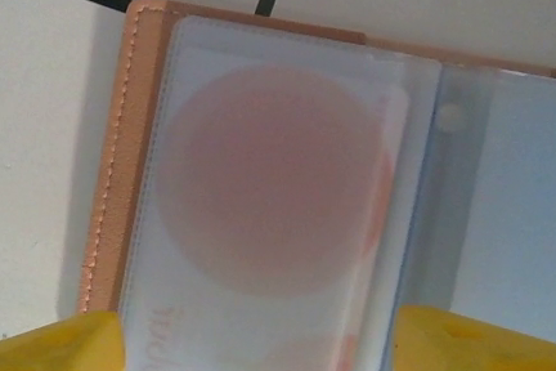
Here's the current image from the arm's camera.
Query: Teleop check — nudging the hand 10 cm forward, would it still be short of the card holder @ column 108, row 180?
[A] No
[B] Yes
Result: A
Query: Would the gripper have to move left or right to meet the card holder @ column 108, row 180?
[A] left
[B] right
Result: A
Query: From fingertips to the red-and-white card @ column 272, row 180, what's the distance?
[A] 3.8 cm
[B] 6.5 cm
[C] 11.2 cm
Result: A
